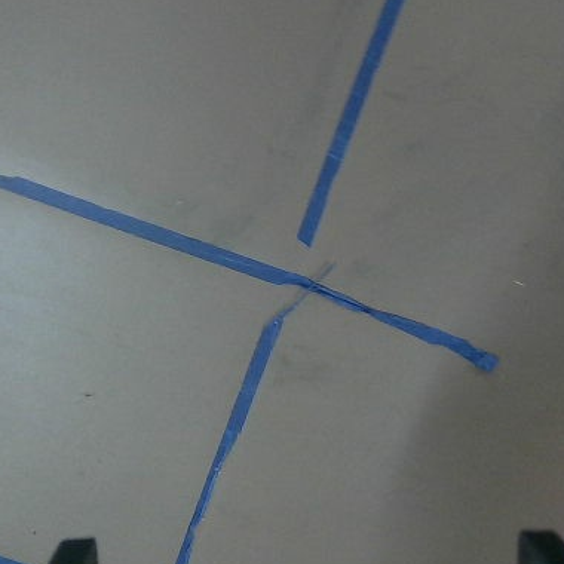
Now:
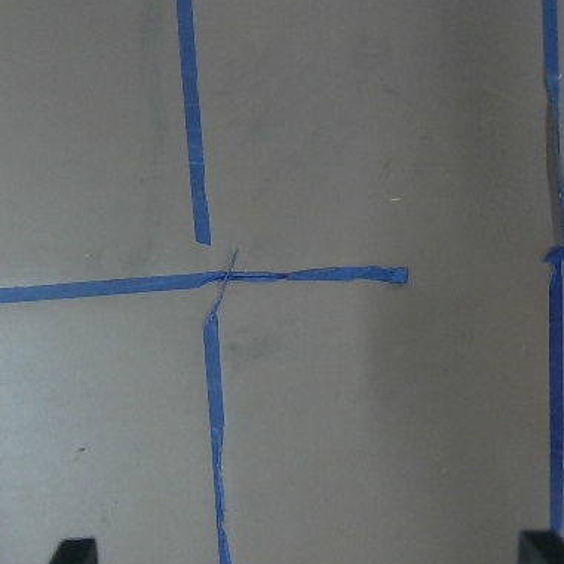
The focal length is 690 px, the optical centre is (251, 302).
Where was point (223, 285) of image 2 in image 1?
[304, 293]
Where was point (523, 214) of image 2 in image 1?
out of view
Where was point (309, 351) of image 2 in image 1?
[360, 396]
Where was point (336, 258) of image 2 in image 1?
[430, 316]
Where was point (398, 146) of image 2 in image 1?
[548, 229]
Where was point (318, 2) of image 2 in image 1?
[536, 44]
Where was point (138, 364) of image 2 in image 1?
[183, 335]
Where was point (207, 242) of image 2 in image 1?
[307, 242]
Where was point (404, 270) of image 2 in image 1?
[493, 358]
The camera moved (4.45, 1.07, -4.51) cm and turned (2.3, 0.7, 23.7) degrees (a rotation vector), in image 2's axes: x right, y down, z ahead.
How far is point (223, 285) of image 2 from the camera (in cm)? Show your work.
Match in image 1: (304, 293)
Lens distortion: small
With the camera's turn undone = (304, 293) rotated by (-2.3, -0.7, -23.7) degrees = (293, 301)
Disparity in x = 293 - 223 = 70 px
Pixels from centre = 293 - 251 = 42 px
Depth = (focal length * move right - pixels from centre * move ahead) / disparity = (690 * 4.45 - 42 * (-4.51)) / 70 = (3070.5 - (-189.42)) / 70 = 3259.92 / 70 = 46.6 cm
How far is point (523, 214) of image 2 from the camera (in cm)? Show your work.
Match in image 1: out of view, so can't triangulate
Depth by eye: about 46.6 cm
